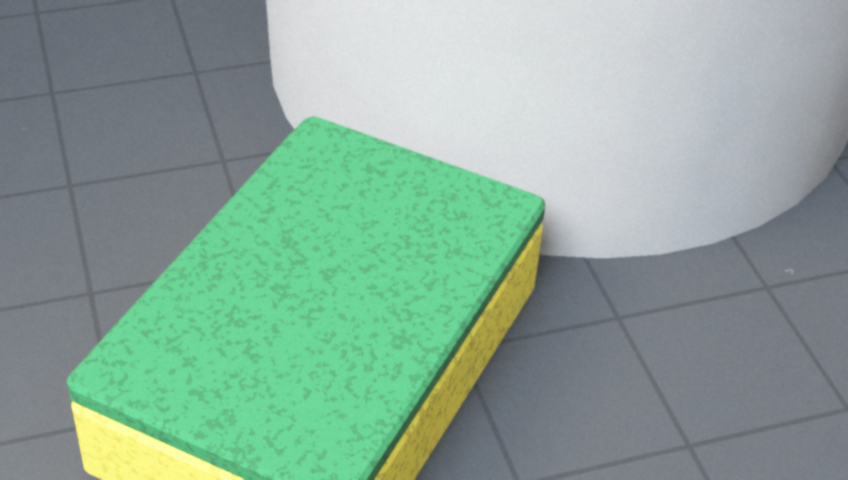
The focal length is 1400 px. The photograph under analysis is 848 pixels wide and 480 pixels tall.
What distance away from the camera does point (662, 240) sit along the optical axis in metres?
0.338

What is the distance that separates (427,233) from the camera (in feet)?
0.988

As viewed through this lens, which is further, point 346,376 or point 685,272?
point 685,272

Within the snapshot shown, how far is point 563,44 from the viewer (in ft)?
0.968

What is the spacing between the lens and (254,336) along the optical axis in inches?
10.92

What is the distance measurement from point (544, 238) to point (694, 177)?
38 mm

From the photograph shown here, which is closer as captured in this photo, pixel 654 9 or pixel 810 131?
pixel 654 9

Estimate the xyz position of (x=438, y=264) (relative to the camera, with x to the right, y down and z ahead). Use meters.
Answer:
(0.003, 0.005, 0.294)

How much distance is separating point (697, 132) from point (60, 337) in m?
0.150

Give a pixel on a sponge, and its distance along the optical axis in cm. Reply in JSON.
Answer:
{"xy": [314, 321], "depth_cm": 28.1}

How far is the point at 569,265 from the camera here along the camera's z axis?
13.29 inches

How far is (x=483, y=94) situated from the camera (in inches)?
12.20

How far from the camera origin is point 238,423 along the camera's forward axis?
261mm

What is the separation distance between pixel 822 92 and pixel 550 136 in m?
0.067

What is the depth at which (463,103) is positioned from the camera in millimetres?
314

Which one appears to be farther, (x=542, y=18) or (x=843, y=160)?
(x=843, y=160)

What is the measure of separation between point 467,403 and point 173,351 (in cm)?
6.8

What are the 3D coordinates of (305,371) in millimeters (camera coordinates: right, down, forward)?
(-23, 26, 271)
